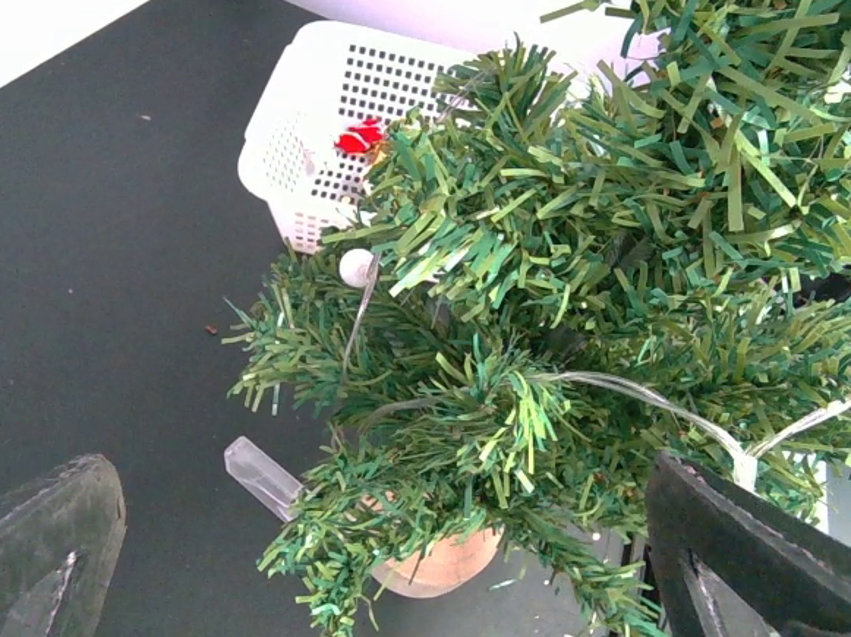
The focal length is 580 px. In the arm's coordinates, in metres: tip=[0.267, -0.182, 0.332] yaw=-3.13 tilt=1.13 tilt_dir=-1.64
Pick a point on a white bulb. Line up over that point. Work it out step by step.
White bulb: at (358, 259)
Spot straight below the gripper: (330, 613)
Error right in the picture ≈ -0.001 m
Error up in the picture ≈ 0.120 m
Picture right, in the arm's axes = (cos(yaw), sin(yaw)) = (cos(-3.13), sin(-3.13)) = (-1.000, -0.012)
Picture up, in the arm's axes = (-sin(yaw), cos(yaw)) = (0.012, -1.000)
Move = error right × picture right + error up × picture up = -0.001 × (-1.000, -0.012) + 0.120 × (0.012, -1.000) = (0.002, -0.120) m
Goal = tip + move = (0.267, -0.182) + (0.002, -0.120) = (0.269, -0.302) m
Distance to move = √(0.002² + (-0.120)²) = 0.120 m
Lined up to begin with (within 0.02 m)? 0.120 ≥ 0.02, so no
